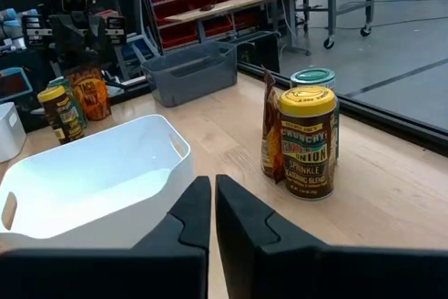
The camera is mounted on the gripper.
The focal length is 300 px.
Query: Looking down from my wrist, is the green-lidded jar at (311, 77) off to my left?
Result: no
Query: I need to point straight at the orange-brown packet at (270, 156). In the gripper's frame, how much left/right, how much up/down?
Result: right by 9 centimetres, down by 8 centimetres
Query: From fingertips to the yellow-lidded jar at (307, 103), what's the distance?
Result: 18 centimetres
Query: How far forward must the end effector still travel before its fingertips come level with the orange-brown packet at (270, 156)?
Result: 20 centimetres
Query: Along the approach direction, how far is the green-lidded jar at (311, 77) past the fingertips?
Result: 22 centimetres
